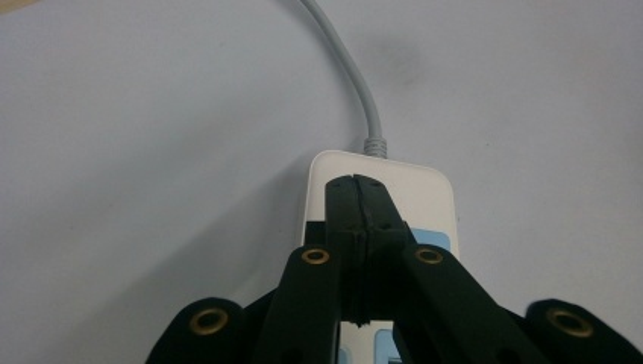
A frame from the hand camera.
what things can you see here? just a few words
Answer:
black gripper, white device with blue parts, grey cord
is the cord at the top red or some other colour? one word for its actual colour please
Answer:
grey
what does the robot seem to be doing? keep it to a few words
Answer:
reaching for a corded device
What's the camera depth reading for the point near 425,188? In centimeters, please. Tell me briefly.
Answer:
From the lens, the point near 425,188 is about 15.5cm away.
